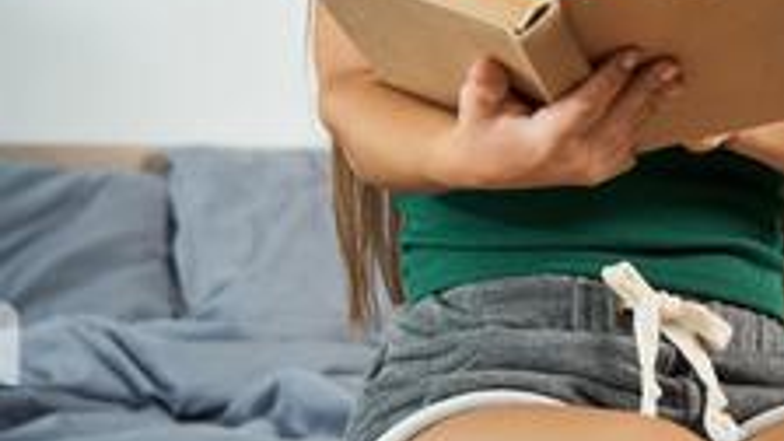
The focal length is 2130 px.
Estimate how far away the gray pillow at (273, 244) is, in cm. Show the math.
Edge pixels: (262, 150), (262, 338)
Physical size ≈ 24.9 cm
Size in pixels = 338 − 150 = 188 px
Depth = focal length × physical size / size in pixels = 2130 × 24.9 / 188 = 282.1 cm
